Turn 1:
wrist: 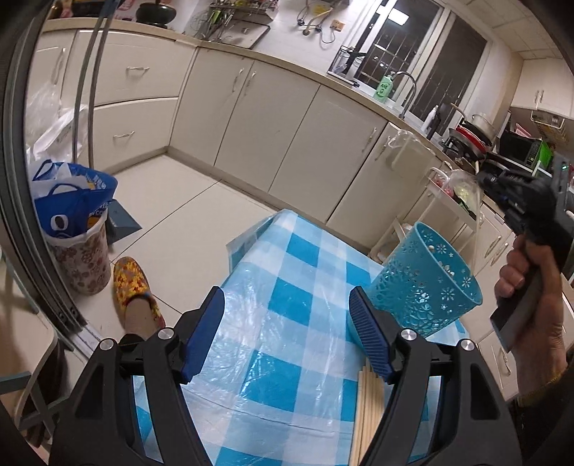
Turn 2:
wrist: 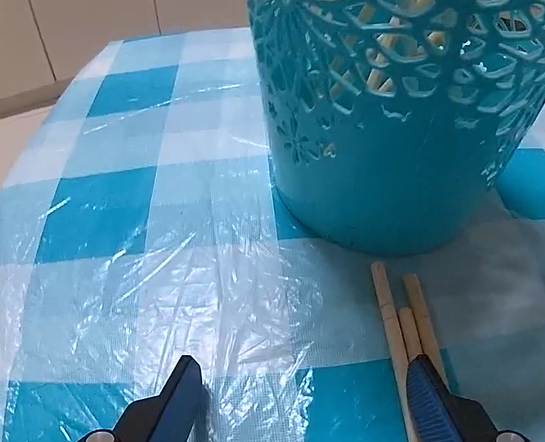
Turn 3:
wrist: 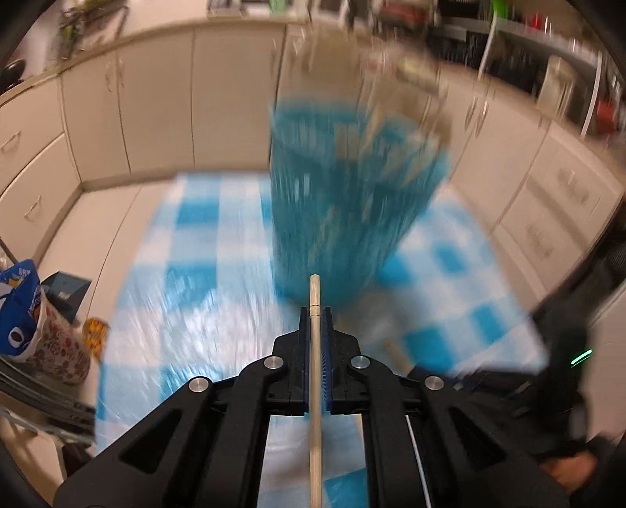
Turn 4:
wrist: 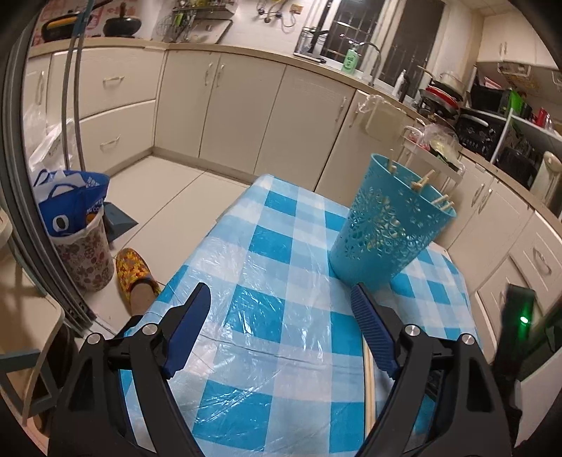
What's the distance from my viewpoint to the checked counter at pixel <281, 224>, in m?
0.340

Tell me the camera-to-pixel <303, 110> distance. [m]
0.986

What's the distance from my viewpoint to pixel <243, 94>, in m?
0.976

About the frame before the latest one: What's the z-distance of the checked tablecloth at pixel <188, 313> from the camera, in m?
0.196

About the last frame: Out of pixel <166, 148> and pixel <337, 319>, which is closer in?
pixel <337, 319>

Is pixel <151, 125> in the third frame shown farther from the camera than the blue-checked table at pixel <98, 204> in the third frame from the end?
yes

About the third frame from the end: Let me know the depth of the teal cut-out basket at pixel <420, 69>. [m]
0.088

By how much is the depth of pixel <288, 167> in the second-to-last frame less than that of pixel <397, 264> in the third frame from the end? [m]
0.021

